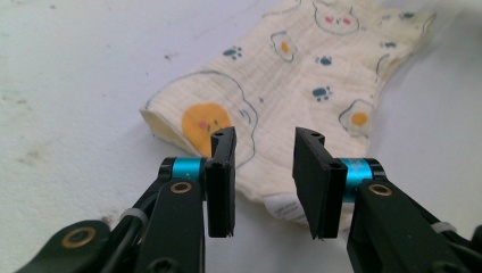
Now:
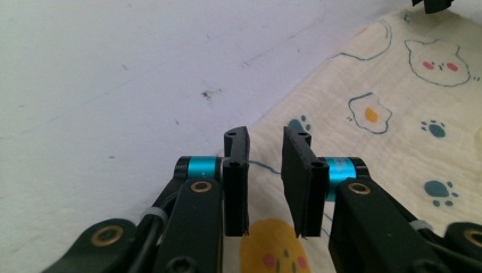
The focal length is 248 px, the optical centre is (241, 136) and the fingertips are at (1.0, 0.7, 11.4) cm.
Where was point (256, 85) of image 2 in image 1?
[203, 49]
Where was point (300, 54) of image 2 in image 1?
[237, 27]
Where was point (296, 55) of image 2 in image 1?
[233, 28]
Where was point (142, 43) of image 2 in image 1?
[120, 31]
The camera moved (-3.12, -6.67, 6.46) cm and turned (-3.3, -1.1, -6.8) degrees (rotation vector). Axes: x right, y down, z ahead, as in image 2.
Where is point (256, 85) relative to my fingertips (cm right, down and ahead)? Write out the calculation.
Same point in image 1: (203, 49)
Lens distortion: small
Without the rotation = (203, 49) rotated by (3.3, 1.1, 6.8) degrees = (219, 29)
Shift in y = 29 - 85 = -56 px
Pixels from centre = 29 - 136 = -107 px
Depth = (focal length * move down - pixels from centre * move ahead) / shift = (248 * (-6.67) - (-107) * 6.46) / (-56) = (-1654.16 - (-691.22)) / (-56) = -962.94 / (-56) = 17.2 cm
Right of the camera = (x - centre x) * depth / focal length = (256 - 241) * 17.2 / 248 = 1.0 cm
Down from the camera = (y - centre y) * depth / focal length = (85 - 136) * 17.2 / 248 = -3.5 cm
Offset = (right, down, depth) - fingertips = (1.0, -3.5, 17.2) - (1.0, 0.7, 11.4) = (0.0, -4.2, 5.8) cm
Between the fingers? no
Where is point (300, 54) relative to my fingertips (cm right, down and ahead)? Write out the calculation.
Same point in image 1: (237, 27)
Lens distortion: small
Without the rotation = (237, 27) rotated by (3.3, 1.1, 6.8) degrees = (256, 10)
Shift in x = 256 - 300 = -44 px
Pixels from centre = 256 - 241 = 15 px
Depth = (focal length * move right - pixels from centre * move ahead) / shift = (248 * (-3.12) - 15 * 6.46) / (-44) = (-773.76 - 96.9) / (-44) = -870.66 / (-44) = 19.8 cm
Right of the camera = (x - centre x) * depth / focal length = (300 - 241) * 19.8 / 248 = 4.7 cm
Down from the camera = (y - centre y) * depth / focal length = (54 - 136) * 19.8 / 248 = -6.5 cm
Offset = (right, down, depth) - fingertips = (4.7, -6.5, 19.8) - (1.0, 0.7, 11.4) = (3.7, -7.2, 8.4) cm
Between the fingers? no
